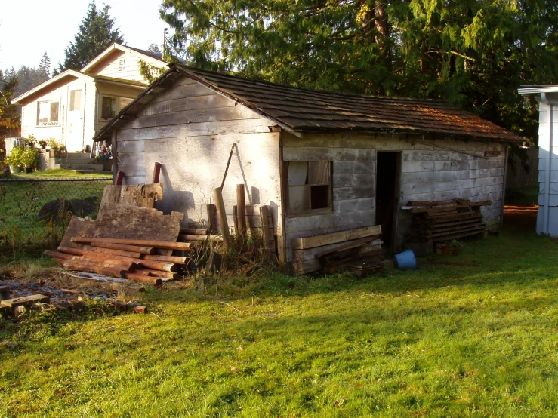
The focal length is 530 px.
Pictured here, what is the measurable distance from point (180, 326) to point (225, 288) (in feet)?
6.01

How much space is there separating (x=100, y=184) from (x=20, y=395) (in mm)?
15697

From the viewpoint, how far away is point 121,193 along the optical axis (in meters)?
10.6

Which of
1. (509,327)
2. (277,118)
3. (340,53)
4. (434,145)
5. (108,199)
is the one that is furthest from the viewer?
(340,53)

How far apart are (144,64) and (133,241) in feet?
45.1

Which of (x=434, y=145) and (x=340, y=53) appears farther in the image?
(x=340, y=53)

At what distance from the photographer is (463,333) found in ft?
20.2

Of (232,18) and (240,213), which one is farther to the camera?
(232,18)

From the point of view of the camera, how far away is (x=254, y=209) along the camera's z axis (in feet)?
31.0

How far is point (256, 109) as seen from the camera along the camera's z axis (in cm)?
905

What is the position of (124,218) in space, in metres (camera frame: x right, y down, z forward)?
(-2.93, 0.18, 10.04)

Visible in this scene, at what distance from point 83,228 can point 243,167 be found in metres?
3.55

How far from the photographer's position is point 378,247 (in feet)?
34.3

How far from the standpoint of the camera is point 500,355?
5.47 meters

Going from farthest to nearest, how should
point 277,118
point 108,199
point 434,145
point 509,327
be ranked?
1. point 434,145
2. point 108,199
3. point 277,118
4. point 509,327

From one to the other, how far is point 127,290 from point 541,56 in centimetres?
1543

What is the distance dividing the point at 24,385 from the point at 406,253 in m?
7.56

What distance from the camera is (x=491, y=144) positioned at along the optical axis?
1524 cm

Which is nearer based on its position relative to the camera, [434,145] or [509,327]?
[509,327]

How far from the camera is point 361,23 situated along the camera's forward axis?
1897cm

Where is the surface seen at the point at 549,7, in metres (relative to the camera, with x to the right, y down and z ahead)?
(9.17, -6.85, 17.94)

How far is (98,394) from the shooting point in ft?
14.9

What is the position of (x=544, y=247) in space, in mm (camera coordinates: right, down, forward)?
(6463, 927, 12852)
